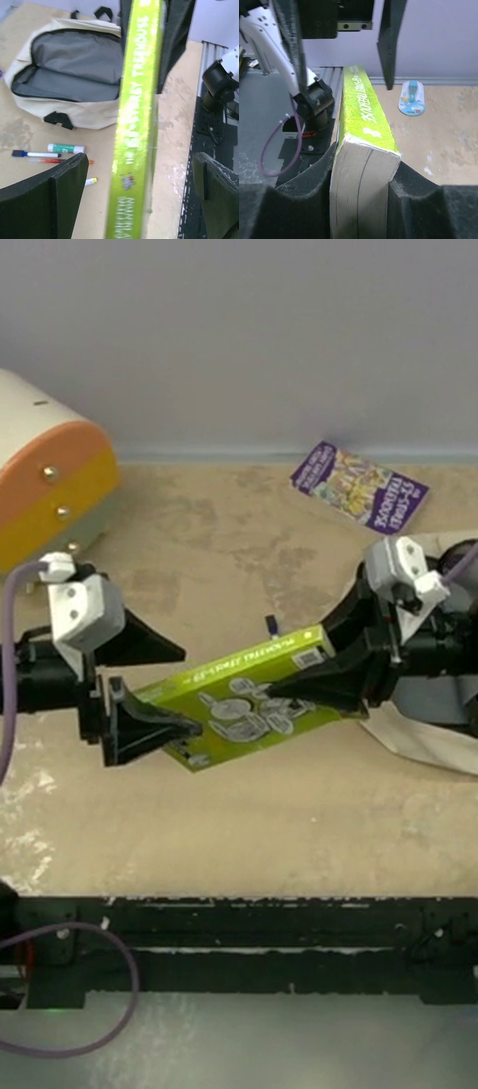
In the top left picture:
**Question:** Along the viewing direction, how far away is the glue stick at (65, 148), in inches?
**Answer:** 20.3

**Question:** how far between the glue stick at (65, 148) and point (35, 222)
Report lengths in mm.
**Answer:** 440

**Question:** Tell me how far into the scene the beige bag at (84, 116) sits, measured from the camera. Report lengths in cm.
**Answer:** 54.2

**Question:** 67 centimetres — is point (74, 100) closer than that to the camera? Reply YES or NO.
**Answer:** YES

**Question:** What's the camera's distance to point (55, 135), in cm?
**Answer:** 55.7

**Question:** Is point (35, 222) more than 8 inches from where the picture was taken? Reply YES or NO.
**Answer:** NO

